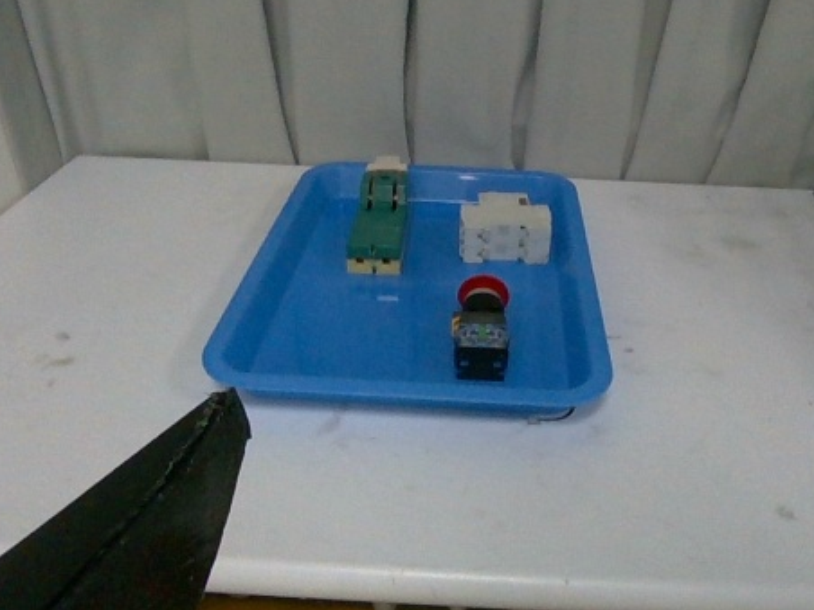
Query: Which object has the greater depth, the green-and-beige block near [380, 216] or the white table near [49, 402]?
Result: The green-and-beige block.
Query: Which object has the greater depth, the button or the white block near [503, 231]?
Result: The white block.
Query: Do you know how wide the white block near [503, 231] is?
Result: 74 mm.
